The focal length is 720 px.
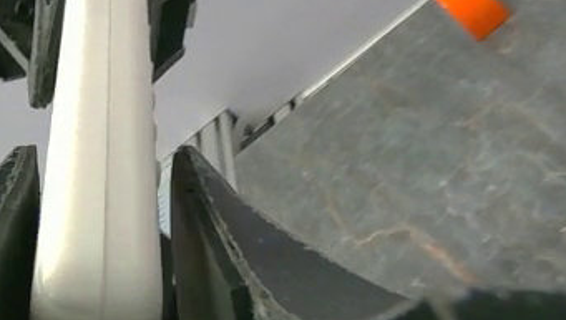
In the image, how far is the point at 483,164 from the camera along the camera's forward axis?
54.9 centimetres

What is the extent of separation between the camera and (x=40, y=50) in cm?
17.5

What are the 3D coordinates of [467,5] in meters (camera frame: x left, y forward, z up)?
(-0.144, 0.613, 0.126)

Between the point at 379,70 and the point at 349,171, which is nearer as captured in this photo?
the point at 349,171

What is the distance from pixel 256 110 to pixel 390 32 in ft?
0.670

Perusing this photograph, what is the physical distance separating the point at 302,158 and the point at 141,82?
577mm

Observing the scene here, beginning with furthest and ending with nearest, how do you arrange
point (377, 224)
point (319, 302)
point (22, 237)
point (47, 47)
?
point (377, 224) > point (47, 47) > point (22, 237) > point (319, 302)

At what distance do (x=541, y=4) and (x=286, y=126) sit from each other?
0.257 metres

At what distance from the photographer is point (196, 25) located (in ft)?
2.540

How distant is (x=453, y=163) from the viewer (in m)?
0.567

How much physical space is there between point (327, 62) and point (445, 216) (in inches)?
12.73

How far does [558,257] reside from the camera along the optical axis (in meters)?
0.474

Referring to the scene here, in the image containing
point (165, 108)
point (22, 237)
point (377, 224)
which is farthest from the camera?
point (165, 108)

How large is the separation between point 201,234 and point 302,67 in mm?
737

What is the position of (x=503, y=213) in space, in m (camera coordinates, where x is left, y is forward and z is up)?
(-0.138, 0.516, -0.032)

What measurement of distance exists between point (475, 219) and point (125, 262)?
46.1cm

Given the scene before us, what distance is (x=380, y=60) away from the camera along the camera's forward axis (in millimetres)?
698

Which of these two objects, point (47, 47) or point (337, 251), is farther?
point (337, 251)

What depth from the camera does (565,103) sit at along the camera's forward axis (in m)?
0.534

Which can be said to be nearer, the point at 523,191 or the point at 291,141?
the point at 523,191

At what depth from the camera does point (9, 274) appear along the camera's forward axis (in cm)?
8.7

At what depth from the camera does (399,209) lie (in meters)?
0.578

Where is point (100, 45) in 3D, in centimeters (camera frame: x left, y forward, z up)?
(3.1, 11.9, 1.9)
